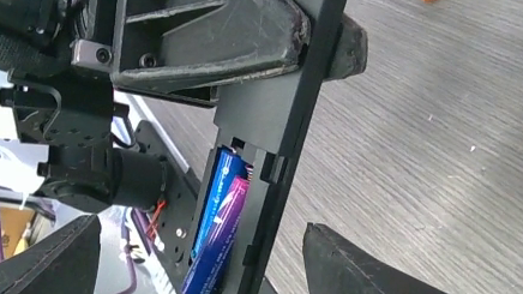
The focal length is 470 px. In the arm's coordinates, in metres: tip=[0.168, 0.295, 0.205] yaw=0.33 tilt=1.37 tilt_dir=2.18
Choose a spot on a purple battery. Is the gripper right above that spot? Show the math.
Purple battery: pixel (205, 270)
Spot straight below the gripper: (216, 230)
Gap right in the image ~ -0.005 m
Gap up in the image ~ -0.012 m
Image right, in the arm's axes = (cos(yaw), sin(yaw)) = (cos(0.33), sin(0.33)) = (0.946, 0.324)
Image up, in the arm's axes = (-sin(yaw), cos(yaw)) = (-0.324, 0.946)
Move = gap right * image right + gap up * image up = -0.005 * (0.946, 0.324) + (-0.012) * (-0.324, 0.946) = (-0.001, -0.013) m
Target = tip + move = (0.168, 0.295) + (-0.001, -0.013) = (0.167, 0.282) m
Distance to move = sqrt((-0.001)**2 + (-0.013)**2) = 0.013 m
Lined up (within 0.02 m)? 0.013 < 0.02, so yes
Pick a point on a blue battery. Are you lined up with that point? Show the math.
Blue battery: pixel (229, 166)
Spot straight below the gripper: (216, 230)
Gap right in the image ~ 0.008 m
Gap up in the image ~ 0.020 m
Image right, in the arm's axes = (cos(yaw), sin(yaw)) = (cos(0.33), sin(0.33)) = (0.946, 0.324)
Image up, in the arm's axes = (-sin(yaw), cos(yaw)) = (-0.324, 0.946)
Move = gap right * image right + gap up * image up = 0.008 * (0.946, 0.324) + 0.020 * (-0.324, 0.946) = (0.001, 0.022) m
Target = tip + move = (0.168, 0.295) + (0.001, 0.022) = (0.169, 0.317) m
Distance to move = sqrt(0.001**2 + 0.022**2) = 0.022 m
Lined up (within 0.02 m)? 0.022 >= 0.02, so no
